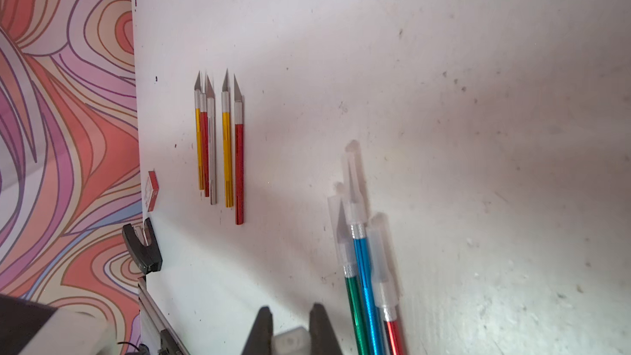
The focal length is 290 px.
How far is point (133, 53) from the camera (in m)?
0.610
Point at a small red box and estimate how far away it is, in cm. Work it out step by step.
Pixel: (152, 188)
Opposite edges: (147, 212), (154, 172)
Size in pixels = √((154 − 147)² + (212 − 172)²) = 41 px
Actual size ≈ 7.5 cm
Depth = focal length × actual size ÷ size in pixels = 290 × 7.5 ÷ 41 = 53.0 cm
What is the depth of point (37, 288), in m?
0.574
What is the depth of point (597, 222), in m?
0.102
